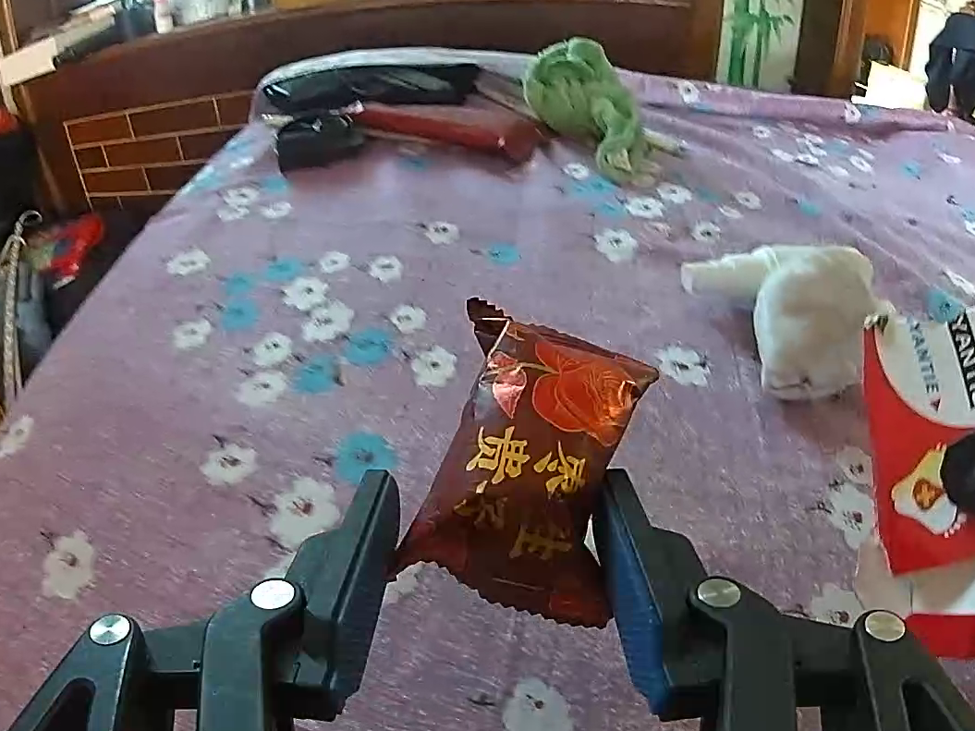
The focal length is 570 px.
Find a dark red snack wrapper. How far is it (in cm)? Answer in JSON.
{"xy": [502, 517], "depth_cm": 10.0}
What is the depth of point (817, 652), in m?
0.064
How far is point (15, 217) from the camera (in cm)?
78.9
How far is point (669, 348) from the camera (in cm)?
23.2
